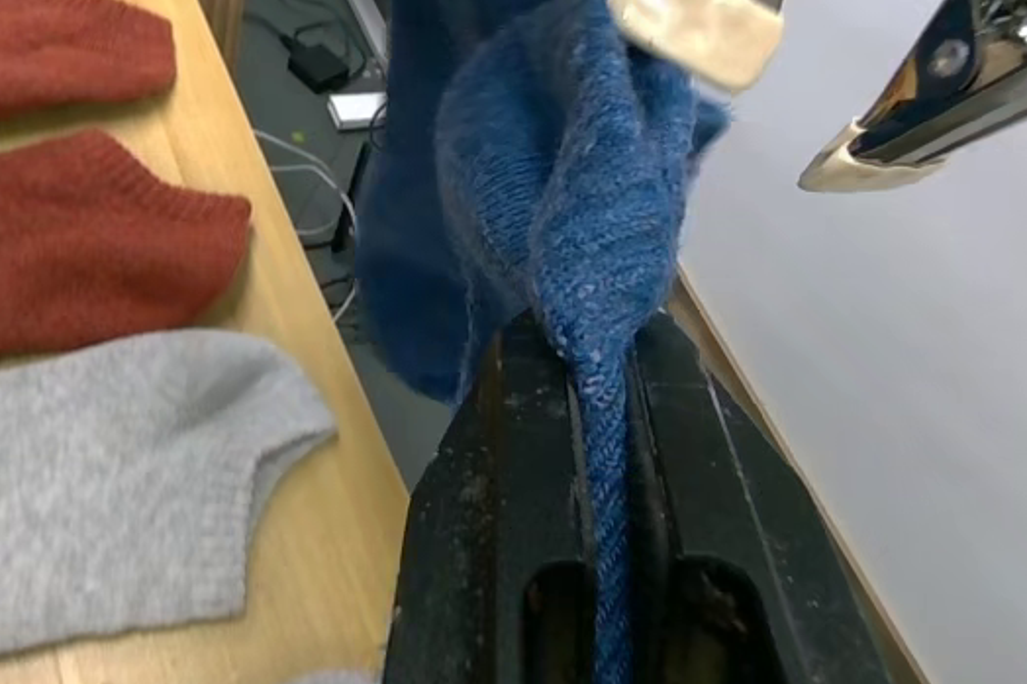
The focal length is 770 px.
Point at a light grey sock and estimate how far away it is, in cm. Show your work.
Location: (77, 492)
Opposite edges: (68, 355), (124, 629)
Size in the image = sqrt((124 - 68)^2 + (629 - 355)^2) = 280 px
Actual size ≈ 8.0 cm
Depth = focal length * actual size / size in the image = 770 * 8.0 / 280 = 22.0 cm
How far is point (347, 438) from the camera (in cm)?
25.2
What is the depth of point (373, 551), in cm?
23.4
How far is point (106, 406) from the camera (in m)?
0.223
